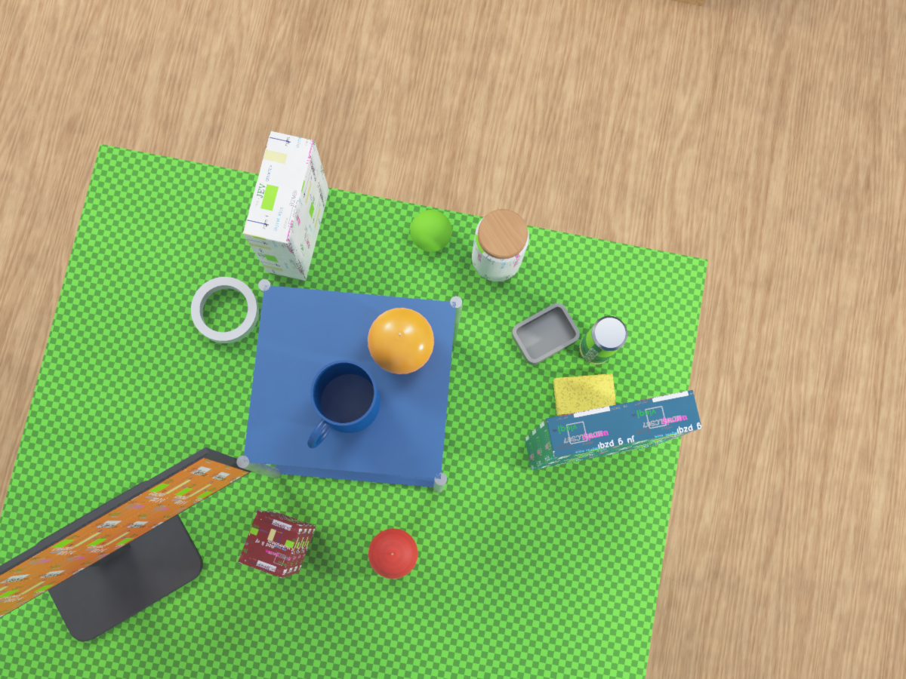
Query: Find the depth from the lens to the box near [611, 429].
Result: That's 4.4 ft.
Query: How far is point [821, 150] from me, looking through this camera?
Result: 8.3 ft or so.
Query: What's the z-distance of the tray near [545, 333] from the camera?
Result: It's roughly 5.4 ft from the lens.
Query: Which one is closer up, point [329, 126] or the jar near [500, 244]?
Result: The jar near [500, 244] is closer to the camera.
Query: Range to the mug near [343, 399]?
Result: The camera is 4.4 ft from the mug near [343, 399].
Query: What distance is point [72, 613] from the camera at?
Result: Roughly 5.1 ft.
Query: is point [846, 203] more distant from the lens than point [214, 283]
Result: yes
